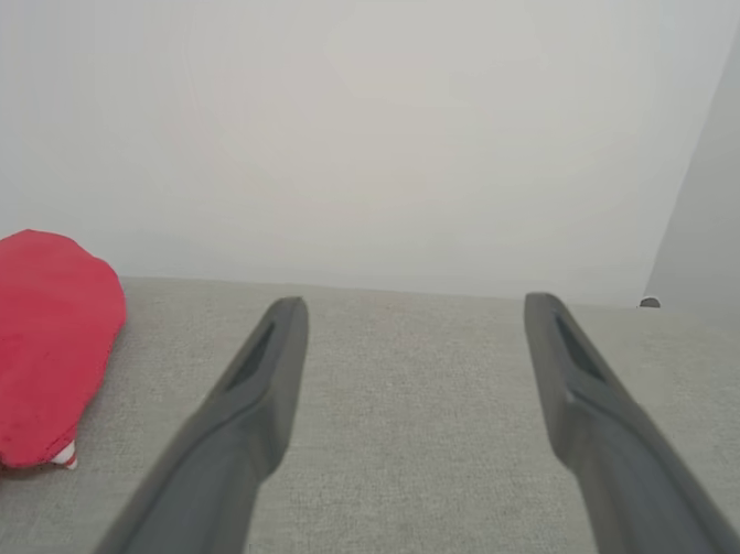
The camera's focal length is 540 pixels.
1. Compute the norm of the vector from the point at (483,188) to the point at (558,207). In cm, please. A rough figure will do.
Around 11 cm
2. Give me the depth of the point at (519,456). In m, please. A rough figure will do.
Around 0.32 m
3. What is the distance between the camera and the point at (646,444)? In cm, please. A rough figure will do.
Around 7 cm
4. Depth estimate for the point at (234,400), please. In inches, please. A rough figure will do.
Around 3 in
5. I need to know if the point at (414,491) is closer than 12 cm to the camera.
No
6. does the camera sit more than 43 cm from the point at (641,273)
Yes
